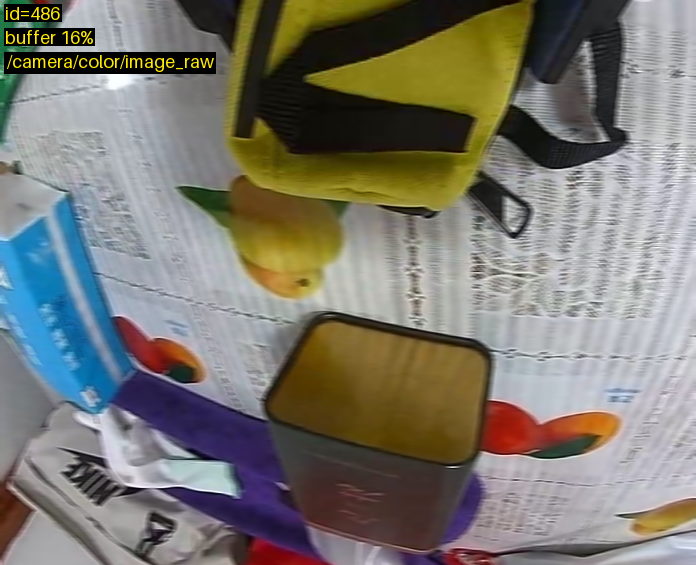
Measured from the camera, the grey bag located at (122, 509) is 0.416 meters away.
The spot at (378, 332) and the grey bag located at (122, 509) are 0.436 meters apart.
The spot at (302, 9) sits 0.079 meters from the camera.
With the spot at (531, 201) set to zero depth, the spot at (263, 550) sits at 0.286 meters.
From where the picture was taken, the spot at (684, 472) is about 0.205 meters away.
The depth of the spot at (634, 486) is 0.224 meters.
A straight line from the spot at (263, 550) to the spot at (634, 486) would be 0.374 meters long.
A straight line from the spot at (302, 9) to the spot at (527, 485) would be 0.283 meters long.
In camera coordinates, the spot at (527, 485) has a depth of 0.248 meters.
